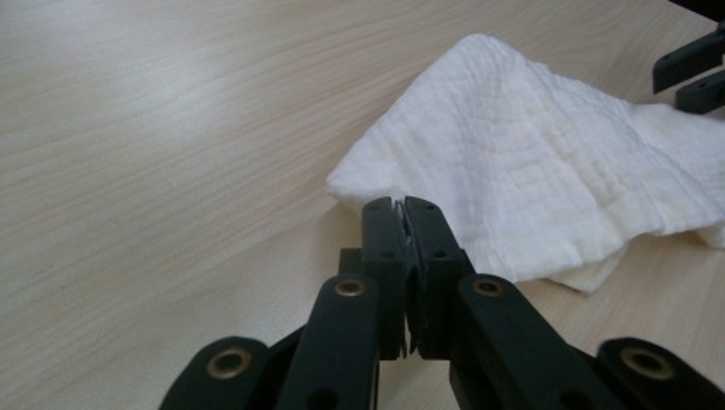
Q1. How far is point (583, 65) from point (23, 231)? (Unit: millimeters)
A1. About 365mm

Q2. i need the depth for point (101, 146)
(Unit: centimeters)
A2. About 17.1cm

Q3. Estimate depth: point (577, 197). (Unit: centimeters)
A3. About 17.3cm

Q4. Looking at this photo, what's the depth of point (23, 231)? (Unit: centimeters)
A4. About 14.1cm

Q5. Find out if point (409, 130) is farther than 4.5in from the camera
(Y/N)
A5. Y

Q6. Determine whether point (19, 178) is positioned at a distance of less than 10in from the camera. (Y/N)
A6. Y

